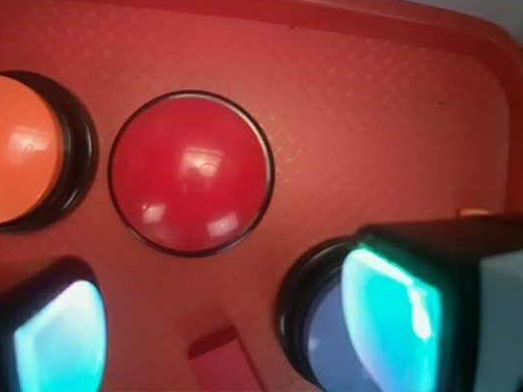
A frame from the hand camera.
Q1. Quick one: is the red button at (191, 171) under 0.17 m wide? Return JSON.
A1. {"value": true}

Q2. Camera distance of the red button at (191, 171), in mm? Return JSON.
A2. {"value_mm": 147}

